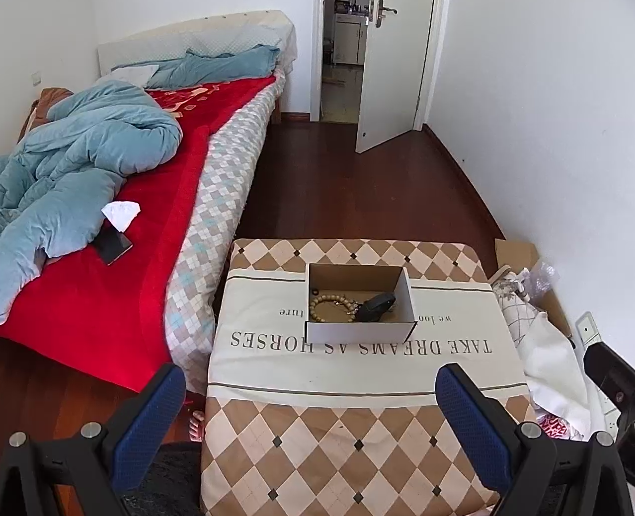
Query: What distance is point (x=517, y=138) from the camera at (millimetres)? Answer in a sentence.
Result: Relative to the camera, point (x=517, y=138) sits at a depth of 1148 mm.
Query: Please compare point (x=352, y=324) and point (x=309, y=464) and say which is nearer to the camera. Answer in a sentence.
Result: Between point (x=352, y=324) and point (x=309, y=464), the lens is nearest to point (x=309, y=464).
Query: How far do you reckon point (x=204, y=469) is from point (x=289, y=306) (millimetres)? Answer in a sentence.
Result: As the crow flies, point (x=204, y=469) to point (x=289, y=306) is 325 mm.
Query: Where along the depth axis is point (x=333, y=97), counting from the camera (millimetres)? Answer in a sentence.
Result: Measured from the camera, point (x=333, y=97) is 2872 mm away.
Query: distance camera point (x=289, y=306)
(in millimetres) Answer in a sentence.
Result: Along the camera's viewing axis, point (x=289, y=306) is 557 mm out.
